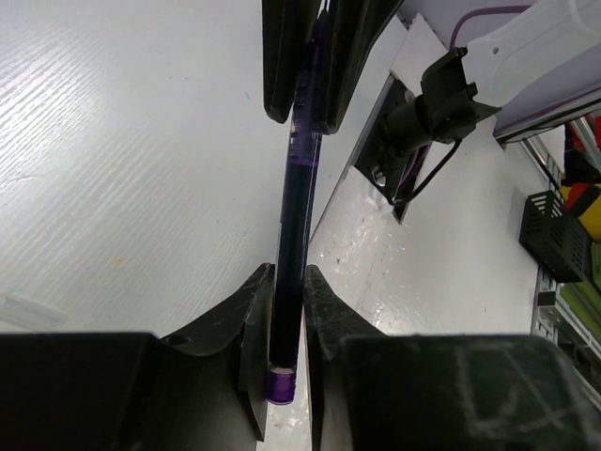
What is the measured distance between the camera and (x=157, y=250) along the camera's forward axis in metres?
0.30

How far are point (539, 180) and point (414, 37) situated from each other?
0.48 metres

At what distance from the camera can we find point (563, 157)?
1.00m

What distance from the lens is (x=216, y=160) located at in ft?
1.13

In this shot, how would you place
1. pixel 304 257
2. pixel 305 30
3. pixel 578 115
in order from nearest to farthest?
1. pixel 305 30
2. pixel 304 257
3. pixel 578 115

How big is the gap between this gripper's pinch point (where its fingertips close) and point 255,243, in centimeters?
20.7

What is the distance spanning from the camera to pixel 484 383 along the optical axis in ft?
0.10

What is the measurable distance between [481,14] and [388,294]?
1.699ft

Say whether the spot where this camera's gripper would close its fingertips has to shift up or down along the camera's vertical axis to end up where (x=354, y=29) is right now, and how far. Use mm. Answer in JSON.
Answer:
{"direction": "up", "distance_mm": 64}

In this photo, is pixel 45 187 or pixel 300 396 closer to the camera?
pixel 45 187

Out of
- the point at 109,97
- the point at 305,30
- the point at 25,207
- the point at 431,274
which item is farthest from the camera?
the point at 431,274

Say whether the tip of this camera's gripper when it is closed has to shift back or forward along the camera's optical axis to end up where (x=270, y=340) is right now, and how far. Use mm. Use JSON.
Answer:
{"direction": "back", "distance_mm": 35}

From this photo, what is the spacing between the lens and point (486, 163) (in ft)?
2.30

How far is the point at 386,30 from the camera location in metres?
0.58

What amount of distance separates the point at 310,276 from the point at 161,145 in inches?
9.66

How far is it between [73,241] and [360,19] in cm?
25.6

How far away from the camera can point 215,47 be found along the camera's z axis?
1.222 feet

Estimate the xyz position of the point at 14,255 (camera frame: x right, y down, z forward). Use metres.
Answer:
(-0.190, 0.016, 0.239)

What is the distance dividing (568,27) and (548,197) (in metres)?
0.51

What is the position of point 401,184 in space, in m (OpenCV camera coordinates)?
(0.137, -0.065, 0.513)

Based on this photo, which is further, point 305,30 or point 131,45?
point 131,45

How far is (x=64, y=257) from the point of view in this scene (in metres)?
0.26

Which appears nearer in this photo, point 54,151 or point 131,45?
point 54,151

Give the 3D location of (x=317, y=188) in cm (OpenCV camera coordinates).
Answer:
(1.7, -4.8, 41.9)

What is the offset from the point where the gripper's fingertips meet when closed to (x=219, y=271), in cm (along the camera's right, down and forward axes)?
(-6.8, 1.9, 17.5)

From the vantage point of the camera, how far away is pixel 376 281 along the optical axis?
446mm

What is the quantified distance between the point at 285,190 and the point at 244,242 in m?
0.24
